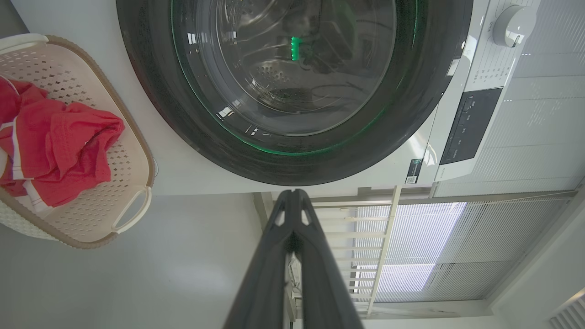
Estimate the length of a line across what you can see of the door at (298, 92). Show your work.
Physical span: about 47.8 cm
Endpoints: (146, 92), (443, 92)
Span in the image = 443 - 146 = 297 px
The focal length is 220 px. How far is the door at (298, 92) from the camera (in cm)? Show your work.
Distance from the camera = focal length * physical span / span in the image = 220 * 47.8 / 297 = 35.4 cm
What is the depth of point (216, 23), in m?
0.363
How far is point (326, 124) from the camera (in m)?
0.421
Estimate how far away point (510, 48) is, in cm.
35.9
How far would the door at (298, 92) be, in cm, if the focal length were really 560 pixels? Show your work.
Distance from the camera = focal length * physical span / span in the image = 560 * 47.8 / 297 = 90.1 cm
